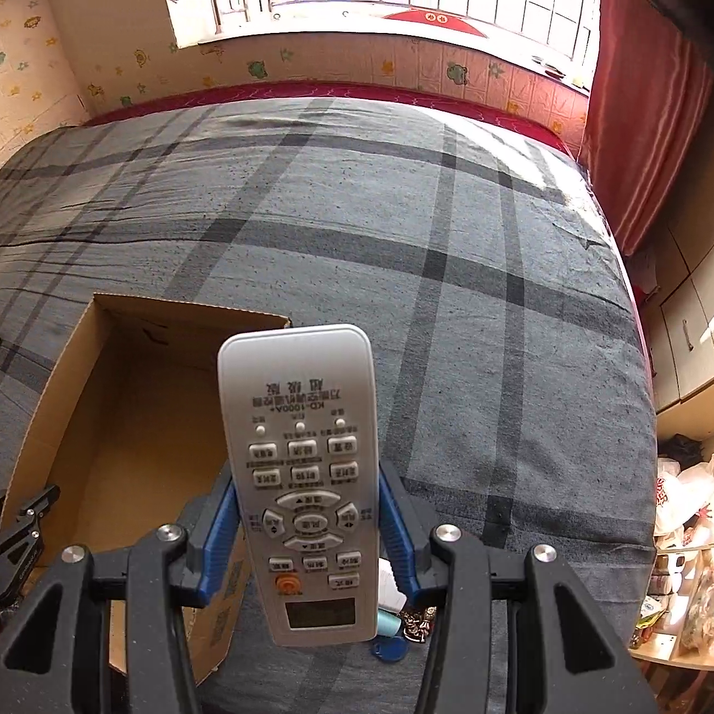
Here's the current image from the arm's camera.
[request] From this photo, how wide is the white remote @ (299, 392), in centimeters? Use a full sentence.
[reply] The physical width of the white remote @ (299, 392) comes out to 4.3 centimeters.
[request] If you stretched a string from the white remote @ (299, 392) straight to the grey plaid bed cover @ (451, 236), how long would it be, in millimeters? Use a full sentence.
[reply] From the white remote @ (299, 392) to the grey plaid bed cover @ (451, 236) it is 440 millimeters.
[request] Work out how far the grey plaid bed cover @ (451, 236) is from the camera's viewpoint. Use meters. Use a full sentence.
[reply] Seen from the camera, the grey plaid bed cover @ (451, 236) lies at a depth of 0.423 meters.
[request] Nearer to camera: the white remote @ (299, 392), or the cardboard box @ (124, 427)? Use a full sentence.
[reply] In this photo, of the white remote @ (299, 392) and the cardboard box @ (124, 427), the one closer to the camera is the white remote.
